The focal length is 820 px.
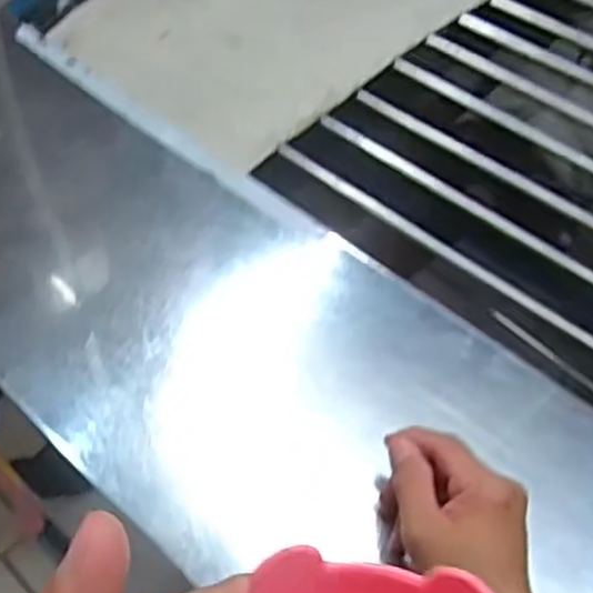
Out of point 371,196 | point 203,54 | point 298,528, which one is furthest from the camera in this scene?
point 203,54

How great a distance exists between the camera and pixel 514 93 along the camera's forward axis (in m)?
0.942

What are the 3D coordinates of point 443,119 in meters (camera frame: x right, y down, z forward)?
(0.149, -0.182, 0.896)

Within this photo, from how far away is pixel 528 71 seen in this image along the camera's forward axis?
0.962 metres

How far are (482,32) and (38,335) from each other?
2.079ft

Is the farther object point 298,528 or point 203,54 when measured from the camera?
point 203,54

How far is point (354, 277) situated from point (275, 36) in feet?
1.264

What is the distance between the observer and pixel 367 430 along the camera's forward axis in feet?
2.079

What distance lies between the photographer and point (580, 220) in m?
0.807

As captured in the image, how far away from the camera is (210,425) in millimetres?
628

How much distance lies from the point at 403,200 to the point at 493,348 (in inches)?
9.29

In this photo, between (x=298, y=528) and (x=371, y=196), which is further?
(x=371, y=196)

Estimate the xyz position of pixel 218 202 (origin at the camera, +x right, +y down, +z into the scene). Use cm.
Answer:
(-7.3, -8.3, 74.2)

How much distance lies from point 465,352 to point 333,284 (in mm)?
120

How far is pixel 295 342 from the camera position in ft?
2.196

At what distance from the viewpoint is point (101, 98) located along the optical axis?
818 millimetres

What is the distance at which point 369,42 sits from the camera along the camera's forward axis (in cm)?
94.9

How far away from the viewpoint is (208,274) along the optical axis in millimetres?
694

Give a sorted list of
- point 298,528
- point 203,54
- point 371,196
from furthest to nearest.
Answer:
point 203,54, point 371,196, point 298,528

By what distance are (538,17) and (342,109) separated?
28.3cm

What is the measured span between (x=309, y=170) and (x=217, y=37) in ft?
0.731

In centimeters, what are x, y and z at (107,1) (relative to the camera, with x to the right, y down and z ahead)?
(-23.2, -35.5, 99.7)
